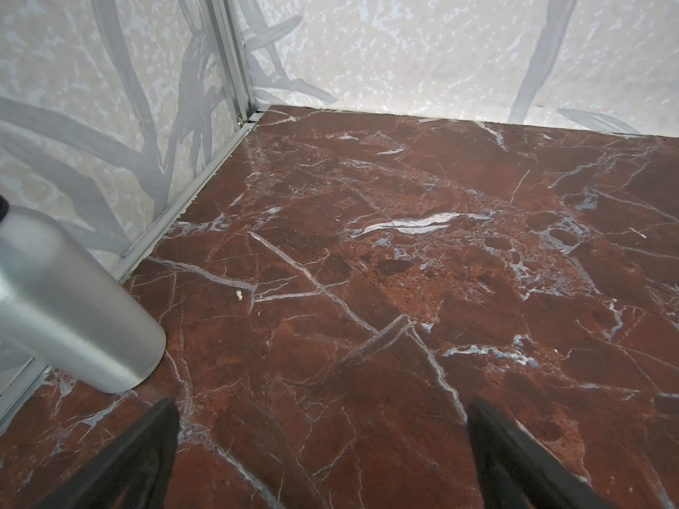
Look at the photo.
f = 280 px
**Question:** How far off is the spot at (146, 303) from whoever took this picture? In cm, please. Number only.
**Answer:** 21.2

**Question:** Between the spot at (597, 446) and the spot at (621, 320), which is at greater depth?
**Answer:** spot at (621, 320)

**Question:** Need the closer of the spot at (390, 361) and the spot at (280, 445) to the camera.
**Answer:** spot at (280, 445)

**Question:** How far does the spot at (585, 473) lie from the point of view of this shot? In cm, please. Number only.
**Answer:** 14.8

